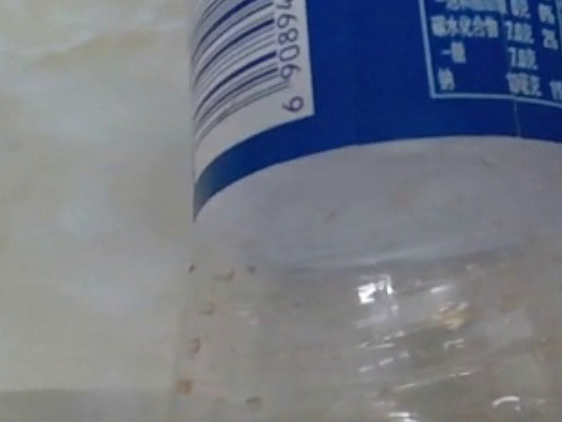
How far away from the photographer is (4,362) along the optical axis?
0.131m

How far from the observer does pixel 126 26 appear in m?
0.141

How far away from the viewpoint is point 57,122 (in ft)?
0.457

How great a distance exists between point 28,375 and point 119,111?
50 millimetres

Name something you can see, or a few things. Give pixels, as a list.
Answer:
- blue-labelled bottle (406, 346)

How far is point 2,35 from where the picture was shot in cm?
14.4

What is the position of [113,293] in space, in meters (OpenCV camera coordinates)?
(-0.029, 0.015, 0.131)

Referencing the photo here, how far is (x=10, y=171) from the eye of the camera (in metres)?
0.138

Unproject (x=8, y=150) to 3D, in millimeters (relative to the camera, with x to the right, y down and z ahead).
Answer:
(-50, -11, 139)

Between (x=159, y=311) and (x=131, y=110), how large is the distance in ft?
0.125

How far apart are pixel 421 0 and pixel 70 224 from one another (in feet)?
0.271

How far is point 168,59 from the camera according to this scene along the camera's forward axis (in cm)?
13.9

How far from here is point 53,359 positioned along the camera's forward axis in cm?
13.0

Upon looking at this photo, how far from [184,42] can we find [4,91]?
0.116ft

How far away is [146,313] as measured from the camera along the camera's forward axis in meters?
0.129
